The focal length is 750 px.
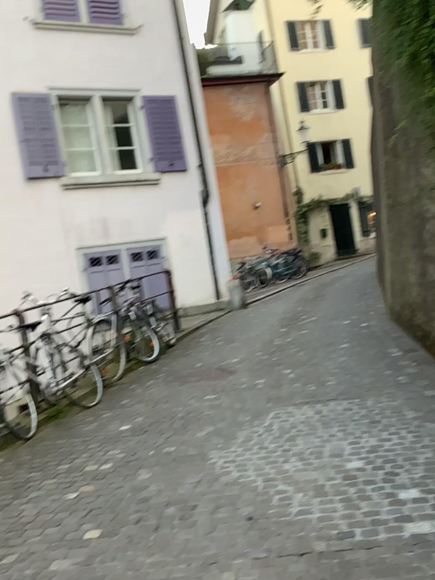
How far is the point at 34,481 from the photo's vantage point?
4.91m

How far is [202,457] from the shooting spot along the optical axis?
16.0 feet

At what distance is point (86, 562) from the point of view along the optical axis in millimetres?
3565

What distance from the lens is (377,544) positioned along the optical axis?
3.30m

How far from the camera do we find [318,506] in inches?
151

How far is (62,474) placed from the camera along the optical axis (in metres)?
4.96

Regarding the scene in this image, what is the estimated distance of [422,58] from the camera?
4.49 m

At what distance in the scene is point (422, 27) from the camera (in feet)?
14.3

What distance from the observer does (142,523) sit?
3.93 metres
